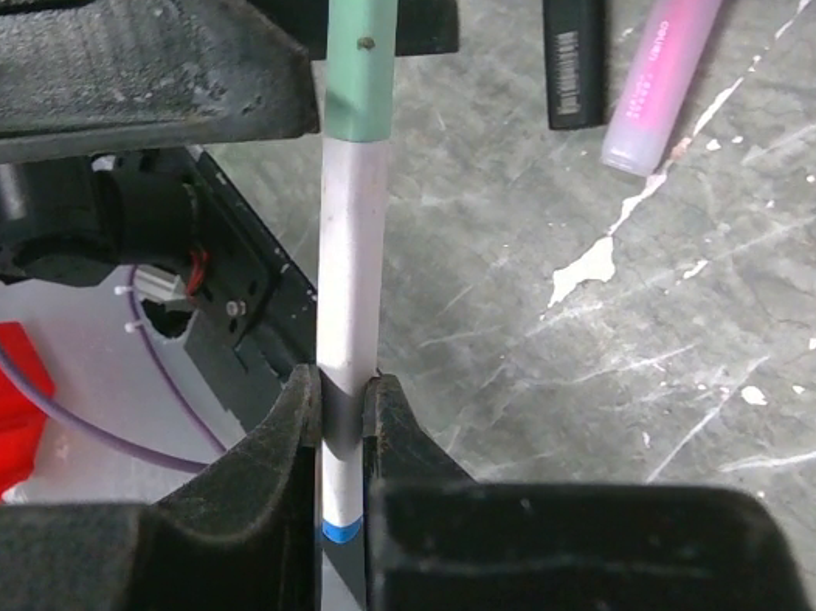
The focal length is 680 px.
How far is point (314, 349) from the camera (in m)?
0.409
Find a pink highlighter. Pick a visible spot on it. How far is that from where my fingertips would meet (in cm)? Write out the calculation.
Where the fingertips would meet: at (356, 387), depth ≈ 14.9 cm
Pink highlighter: at (669, 73), depth ≈ 24.9 cm
Ahead = object depth - fingertip depth = 24.9 - 14.9 = 10.0 cm
Right of the fingertips ≈ 11.2 cm
Down from the fingertips ≈ -10.4 cm
Straight-line distance = sqrt(ahead^2 + right^2 + down^2) = sqrt(10.0^2 + 11.2^2 + (-10.4)^2) = 18.3 cm
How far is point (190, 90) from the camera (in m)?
0.102
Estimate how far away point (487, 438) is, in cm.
33.5
